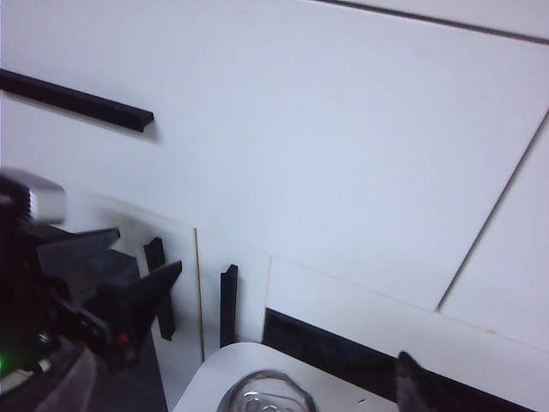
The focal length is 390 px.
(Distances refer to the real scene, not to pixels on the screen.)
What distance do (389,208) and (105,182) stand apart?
0.770ft

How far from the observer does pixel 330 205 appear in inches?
10.16

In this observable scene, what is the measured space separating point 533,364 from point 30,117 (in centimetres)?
42.5

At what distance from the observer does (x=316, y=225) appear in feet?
0.897

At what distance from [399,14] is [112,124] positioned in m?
0.210

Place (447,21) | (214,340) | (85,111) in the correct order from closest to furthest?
1. (447,21)
2. (85,111)
3. (214,340)

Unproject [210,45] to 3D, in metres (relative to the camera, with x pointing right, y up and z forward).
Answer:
(-0.039, 0.091, 0.223)

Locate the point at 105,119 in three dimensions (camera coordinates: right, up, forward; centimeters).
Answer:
(-12.0, 5.8, 27.0)

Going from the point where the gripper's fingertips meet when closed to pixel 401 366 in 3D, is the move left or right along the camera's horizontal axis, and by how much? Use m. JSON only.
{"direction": "right", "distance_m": 0.038}

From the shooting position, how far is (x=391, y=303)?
29.2cm

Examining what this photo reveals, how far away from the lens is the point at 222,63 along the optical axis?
0.745 ft

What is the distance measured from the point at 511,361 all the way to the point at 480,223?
0.127 metres

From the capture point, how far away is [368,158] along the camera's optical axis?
8.96 inches

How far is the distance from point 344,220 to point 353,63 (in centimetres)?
10.3

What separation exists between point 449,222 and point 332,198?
0.071m

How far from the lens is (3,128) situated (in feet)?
1.118

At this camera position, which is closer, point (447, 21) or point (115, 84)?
point (447, 21)

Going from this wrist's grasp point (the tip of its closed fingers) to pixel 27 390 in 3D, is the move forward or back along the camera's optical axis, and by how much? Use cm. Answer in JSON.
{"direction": "back", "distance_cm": 2.0}

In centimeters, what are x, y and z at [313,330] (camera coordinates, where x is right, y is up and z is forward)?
(3.0, -11.3, 34.9)

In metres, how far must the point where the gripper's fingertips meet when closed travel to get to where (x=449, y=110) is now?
0.161

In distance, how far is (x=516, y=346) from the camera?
0.886 ft

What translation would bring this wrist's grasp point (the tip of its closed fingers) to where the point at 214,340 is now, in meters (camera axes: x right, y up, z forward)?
(-0.060, -0.109, 0.325)

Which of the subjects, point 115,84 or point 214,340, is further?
point 214,340

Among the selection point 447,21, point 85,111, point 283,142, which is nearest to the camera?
point 447,21

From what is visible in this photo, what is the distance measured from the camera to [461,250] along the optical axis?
0.789 ft

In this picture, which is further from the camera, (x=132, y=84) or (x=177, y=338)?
(x=177, y=338)

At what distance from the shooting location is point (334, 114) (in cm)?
22.0
